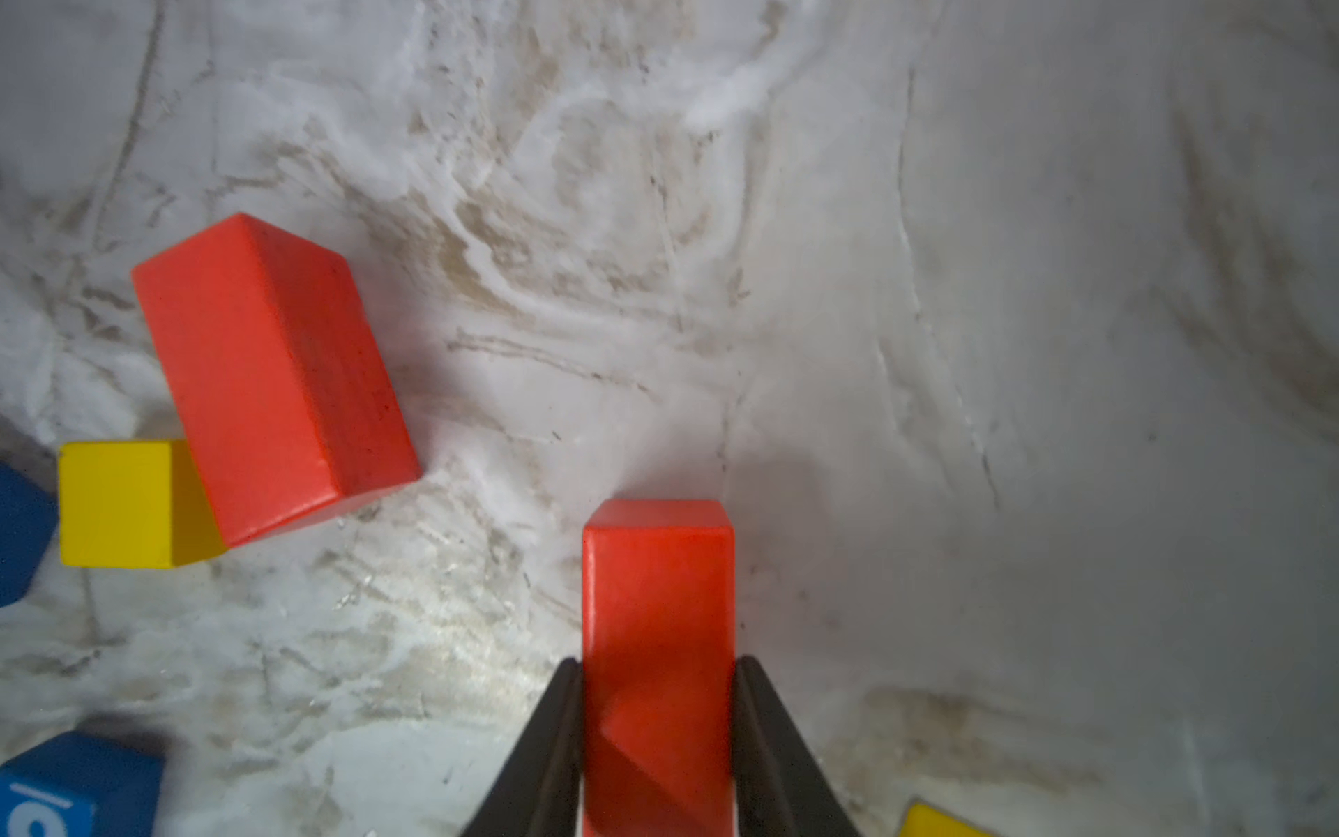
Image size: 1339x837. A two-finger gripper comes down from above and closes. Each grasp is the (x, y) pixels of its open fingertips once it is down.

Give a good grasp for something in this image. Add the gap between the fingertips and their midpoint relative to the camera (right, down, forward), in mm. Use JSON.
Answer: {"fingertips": [[285, 225], [375, 535]], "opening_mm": 78, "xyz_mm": [-84, -9, 119]}

